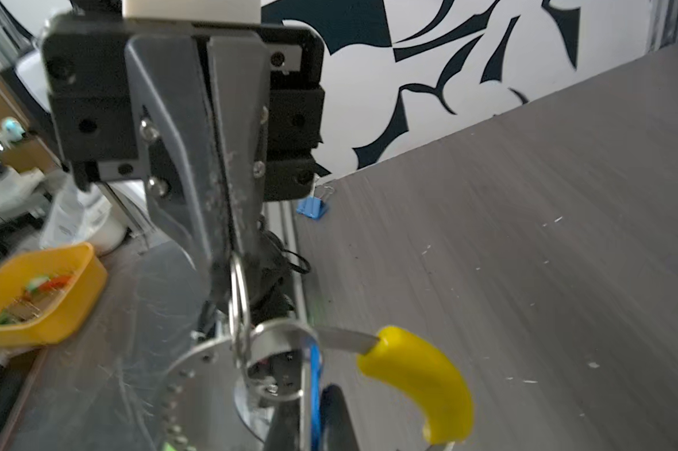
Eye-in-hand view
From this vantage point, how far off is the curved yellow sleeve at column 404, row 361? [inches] 4.0 inches.
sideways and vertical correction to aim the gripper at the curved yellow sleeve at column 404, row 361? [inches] Right by 1.1 inches, up by 0.1 inches.
